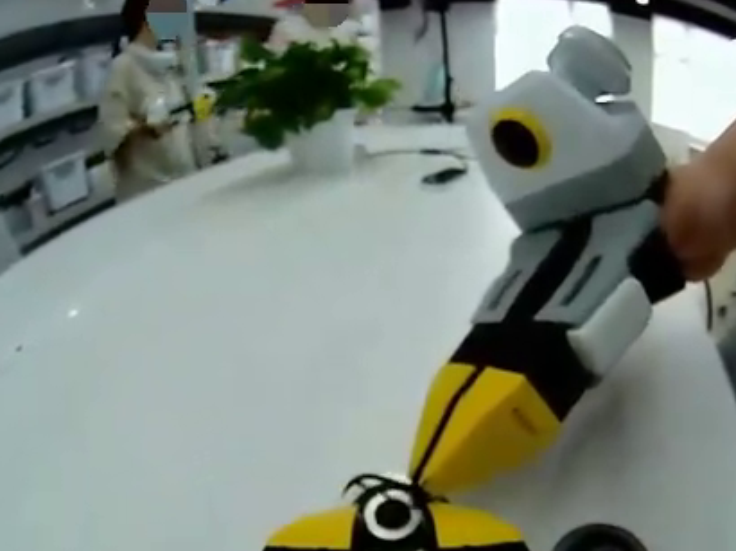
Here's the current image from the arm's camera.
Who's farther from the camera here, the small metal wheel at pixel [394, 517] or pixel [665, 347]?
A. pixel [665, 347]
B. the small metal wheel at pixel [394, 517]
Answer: A.
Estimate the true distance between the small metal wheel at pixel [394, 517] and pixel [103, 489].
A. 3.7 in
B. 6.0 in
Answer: B.
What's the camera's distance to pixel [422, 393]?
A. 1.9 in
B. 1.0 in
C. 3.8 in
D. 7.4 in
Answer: D.
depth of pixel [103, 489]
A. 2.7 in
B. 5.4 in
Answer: B.
